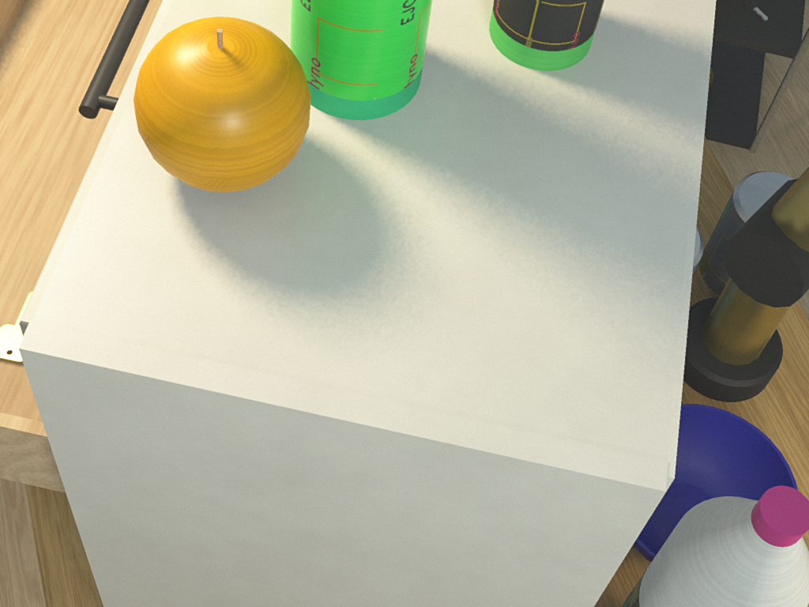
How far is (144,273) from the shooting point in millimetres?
578

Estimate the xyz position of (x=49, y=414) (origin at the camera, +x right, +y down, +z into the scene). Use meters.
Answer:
(-0.171, 0.053, 0.600)

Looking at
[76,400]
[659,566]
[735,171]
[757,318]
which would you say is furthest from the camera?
[735,171]

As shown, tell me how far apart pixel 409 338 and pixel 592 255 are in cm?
10.4

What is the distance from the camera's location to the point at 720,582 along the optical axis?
0.721m

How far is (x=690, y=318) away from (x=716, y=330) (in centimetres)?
4.3

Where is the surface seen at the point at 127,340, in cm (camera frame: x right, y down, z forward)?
(-12.4, 1.6, 55.8)

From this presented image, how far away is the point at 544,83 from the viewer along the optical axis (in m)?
0.667

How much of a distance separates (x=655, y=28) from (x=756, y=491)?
46.6 centimetres

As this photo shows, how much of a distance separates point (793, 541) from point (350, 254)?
0.302 metres

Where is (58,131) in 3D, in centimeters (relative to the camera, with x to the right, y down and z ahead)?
(-24.7, -12.3, 88.9)

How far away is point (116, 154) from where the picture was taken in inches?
24.21

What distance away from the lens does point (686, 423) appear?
1.026 meters

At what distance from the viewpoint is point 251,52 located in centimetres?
55.9

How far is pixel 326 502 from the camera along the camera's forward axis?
2.035 feet

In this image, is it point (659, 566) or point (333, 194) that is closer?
point (333, 194)

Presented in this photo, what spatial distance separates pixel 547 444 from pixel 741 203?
586 millimetres

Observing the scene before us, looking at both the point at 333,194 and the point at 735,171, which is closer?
the point at 333,194

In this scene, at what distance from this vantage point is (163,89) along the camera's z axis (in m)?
0.554

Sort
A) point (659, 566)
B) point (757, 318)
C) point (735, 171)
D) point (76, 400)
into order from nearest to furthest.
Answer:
1. point (76, 400)
2. point (659, 566)
3. point (757, 318)
4. point (735, 171)

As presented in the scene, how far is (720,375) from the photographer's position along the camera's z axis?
1060mm

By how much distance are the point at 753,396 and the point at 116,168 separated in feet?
2.187
